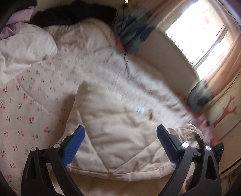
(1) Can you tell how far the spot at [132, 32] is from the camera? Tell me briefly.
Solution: I'd estimate 64.2 centimetres.
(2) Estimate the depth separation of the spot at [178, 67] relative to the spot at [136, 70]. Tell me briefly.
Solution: My estimate is 23.8 centimetres.
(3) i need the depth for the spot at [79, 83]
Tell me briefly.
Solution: 30.4 centimetres.
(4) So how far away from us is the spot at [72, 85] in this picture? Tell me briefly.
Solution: About 27.5 centimetres from the camera.
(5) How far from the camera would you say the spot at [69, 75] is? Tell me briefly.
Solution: It's about 28.8 centimetres away.
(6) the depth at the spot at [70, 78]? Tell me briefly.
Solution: The camera is 28.4 centimetres from the spot at [70, 78].
